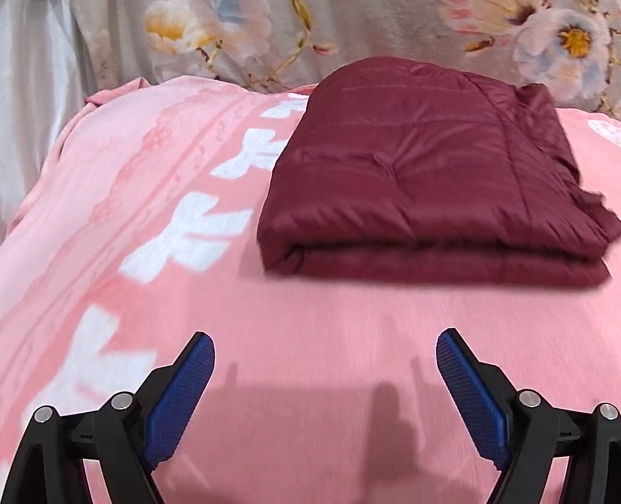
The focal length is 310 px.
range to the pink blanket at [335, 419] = 5.0 in
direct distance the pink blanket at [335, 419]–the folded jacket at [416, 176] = 5.3 in
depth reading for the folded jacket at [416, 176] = 6.6 in
